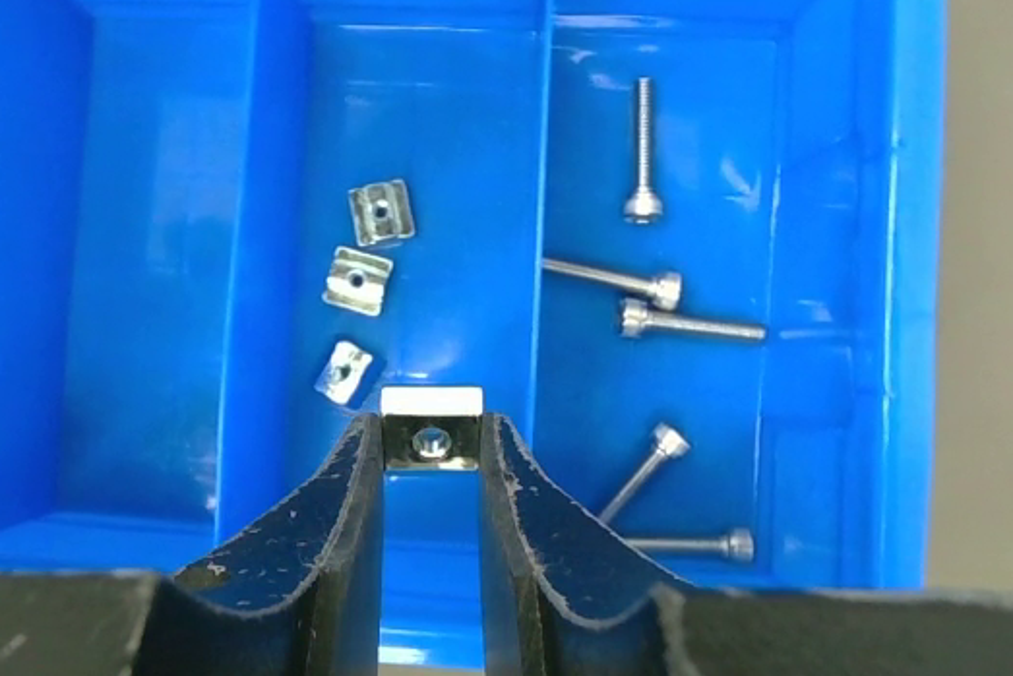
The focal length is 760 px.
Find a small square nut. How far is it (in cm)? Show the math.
Pixel: (349, 363)
Edges: (333, 400), (359, 348)
Apparent size = √((359 - 333)² + (400 - 348)²) = 58 px
Physical size ≈ 2.0 cm
Depth = focal length × physical size / apparent size = 760 × 2.0 / 58 = 26.2 cm
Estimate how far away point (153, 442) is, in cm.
26.5
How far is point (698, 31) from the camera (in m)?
0.25
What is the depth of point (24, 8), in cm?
23.5
